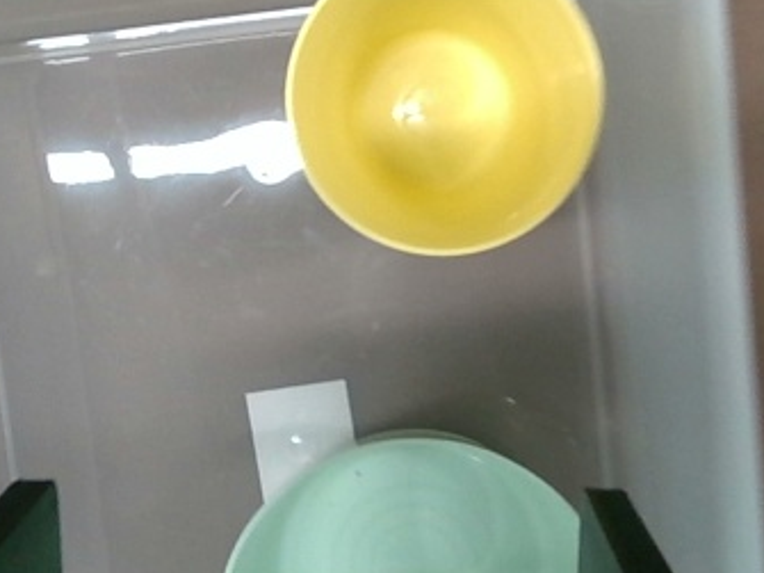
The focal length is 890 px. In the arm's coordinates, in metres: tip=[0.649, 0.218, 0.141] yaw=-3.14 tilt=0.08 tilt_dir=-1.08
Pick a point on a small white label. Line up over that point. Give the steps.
Small white label: pixel (297, 423)
Where the gripper would land: (366, 376)
Error right in the picture ≈ -0.024 m
Error up in the picture ≈ -0.017 m
Picture right, in the arm's axes = (cos(yaw), sin(yaw)) = (cos(-3.14), sin(-3.14)) = (-1.000, -0.002)
Picture up, in the arm's axes = (-sin(yaw), cos(yaw)) = (0.002, -1.000)
Move = error right × picture right + error up × picture up = -0.024 × (-1.000, -0.002) + (-0.017) × (0.002, -1.000) = (0.024, 0.017) m
Goal = tip + move = (0.649, 0.218) + (0.024, 0.017) = (0.673, 0.235) m
Distance to move = √(0.024² + 0.017²) = 0.029 m
Lined up to begin with (within 0.02 m)? 0.029 ≥ 0.02, so no
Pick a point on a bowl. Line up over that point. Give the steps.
Bowl: pixel (445, 81)
Where the gripper would land: (366, 376)
Error right in the picture ≈ 0.029 m
Error up in the picture ≈ 0.101 m
Picture right, in the arm's axes = (cos(yaw), sin(yaw)) = (cos(-3.14), sin(-3.14)) = (-1.000, -0.002)
Picture up, in the arm's axes = (-sin(yaw), cos(yaw)) = (0.002, -1.000)
Move = error right × picture right + error up × picture up = 0.029 × (-1.000, -0.002) + 0.101 × (0.002, -1.000) = (-0.029, -0.101) m
Goal = tip + move = (0.649, 0.218) + (-0.029, -0.101) = (0.620, 0.117) m
Distance to move = √((-0.029)² + (-0.101)²) = 0.105 m
Lined up to begin with (within 0.02 m)? 0.105 ≥ 0.02, so no
